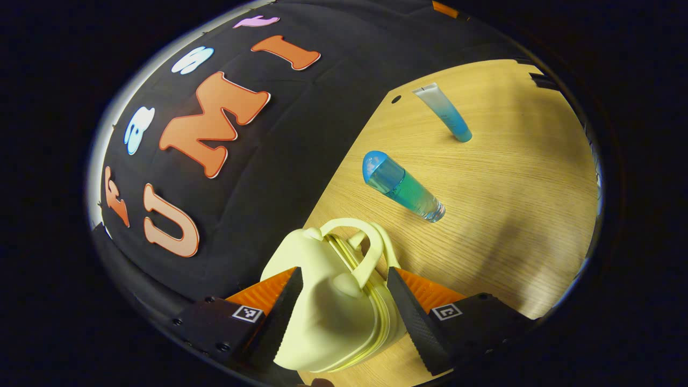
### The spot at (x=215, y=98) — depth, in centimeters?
38.9 cm

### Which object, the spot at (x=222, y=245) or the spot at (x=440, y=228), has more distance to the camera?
the spot at (x=222, y=245)

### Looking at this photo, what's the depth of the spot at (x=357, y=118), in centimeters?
66.7 cm

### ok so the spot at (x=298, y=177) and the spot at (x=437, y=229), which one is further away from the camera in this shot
the spot at (x=298, y=177)

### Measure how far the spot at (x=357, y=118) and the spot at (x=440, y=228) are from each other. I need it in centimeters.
62.7 cm

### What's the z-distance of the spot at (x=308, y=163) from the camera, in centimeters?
63.7 cm

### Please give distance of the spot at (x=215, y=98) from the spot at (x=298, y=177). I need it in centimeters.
49.9 cm

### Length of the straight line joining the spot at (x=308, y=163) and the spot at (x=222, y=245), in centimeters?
52.4 cm

